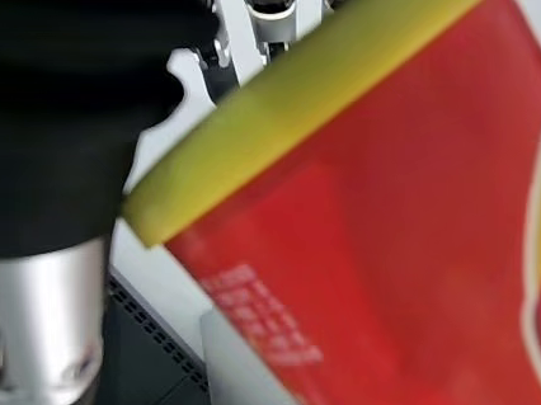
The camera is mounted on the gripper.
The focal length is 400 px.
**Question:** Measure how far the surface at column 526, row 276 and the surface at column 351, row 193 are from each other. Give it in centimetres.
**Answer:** 3 cm

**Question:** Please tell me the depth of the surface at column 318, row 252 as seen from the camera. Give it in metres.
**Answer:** 0.06 m

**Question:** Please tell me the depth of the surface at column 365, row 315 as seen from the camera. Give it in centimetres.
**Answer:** 6 cm

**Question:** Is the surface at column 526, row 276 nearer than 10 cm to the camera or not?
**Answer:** Yes

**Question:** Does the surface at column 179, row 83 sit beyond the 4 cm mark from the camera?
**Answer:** Yes

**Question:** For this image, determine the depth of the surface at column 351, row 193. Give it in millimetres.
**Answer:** 60 mm

